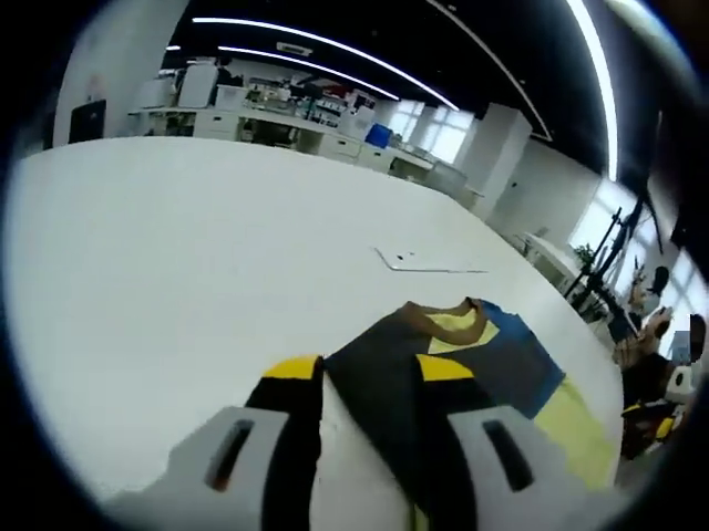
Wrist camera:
[request] Camera distance of the spot at pixel [338, 257], in meters? Use a full sentence.
[reply] In this image, the depth of the spot at pixel [338, 257] is roughly 0.296 m.
[request] Quick sanity check: the spot at pixel [408, 115] more than 10 m out from the camera? Return a boolean.
[reply] false
[request] From where this photo was taken, how far away is the spot at pixel [324, 289], in meters? Use a full sentence.
[reply] The estimated depth of the spot at pixel [324, 289] from the camera is 0.237 m.
